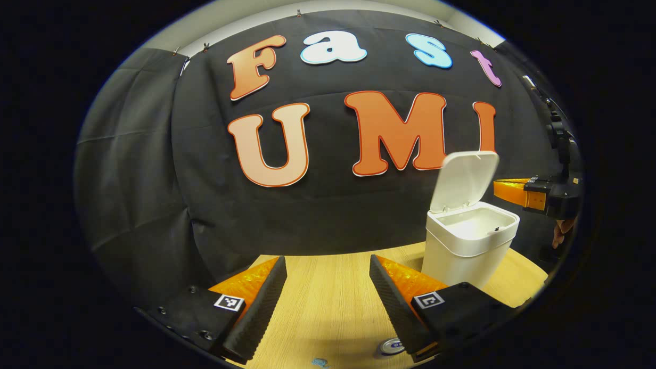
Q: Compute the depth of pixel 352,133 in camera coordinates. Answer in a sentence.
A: The distance between the lens and pixel 352,133 is 51 cm.
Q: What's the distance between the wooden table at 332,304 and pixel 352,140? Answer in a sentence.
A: The distance of the wooden table at 332,304 from pixel 352,140 is about 56 cm.
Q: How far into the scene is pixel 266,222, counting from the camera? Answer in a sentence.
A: As far as I can tell, pixel 266,222 is 60 cm from the camera.
